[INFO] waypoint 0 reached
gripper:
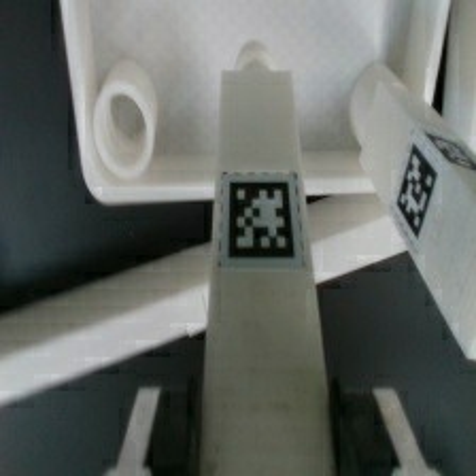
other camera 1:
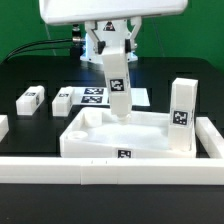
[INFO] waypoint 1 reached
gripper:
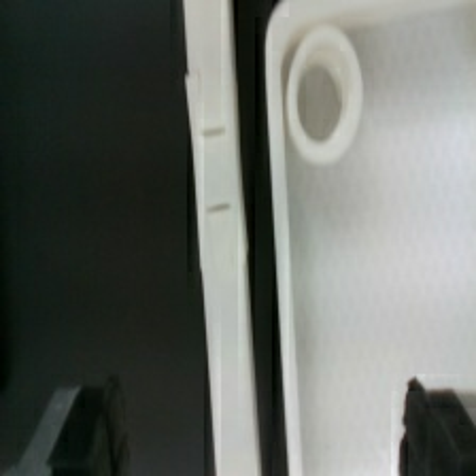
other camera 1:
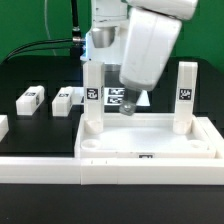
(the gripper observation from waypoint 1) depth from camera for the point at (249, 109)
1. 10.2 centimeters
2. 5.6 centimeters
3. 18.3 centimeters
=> 3
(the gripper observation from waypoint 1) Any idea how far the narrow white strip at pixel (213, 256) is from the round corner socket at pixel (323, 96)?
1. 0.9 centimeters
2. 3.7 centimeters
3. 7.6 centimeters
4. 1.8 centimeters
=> 3
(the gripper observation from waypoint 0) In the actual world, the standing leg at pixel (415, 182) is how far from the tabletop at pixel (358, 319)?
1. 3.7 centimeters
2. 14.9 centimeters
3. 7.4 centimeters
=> 2
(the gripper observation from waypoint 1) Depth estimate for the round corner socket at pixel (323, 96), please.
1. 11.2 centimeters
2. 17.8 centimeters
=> 2
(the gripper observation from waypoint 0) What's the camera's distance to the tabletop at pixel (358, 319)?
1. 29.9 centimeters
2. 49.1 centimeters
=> 1
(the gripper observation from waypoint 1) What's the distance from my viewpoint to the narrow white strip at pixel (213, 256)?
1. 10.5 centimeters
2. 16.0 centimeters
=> 2
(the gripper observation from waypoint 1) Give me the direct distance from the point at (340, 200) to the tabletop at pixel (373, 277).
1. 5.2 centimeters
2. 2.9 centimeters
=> 2
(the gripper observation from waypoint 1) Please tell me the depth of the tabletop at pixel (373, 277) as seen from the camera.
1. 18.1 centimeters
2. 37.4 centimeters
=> 1
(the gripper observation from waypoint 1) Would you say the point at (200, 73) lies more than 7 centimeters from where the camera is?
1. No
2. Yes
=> 2
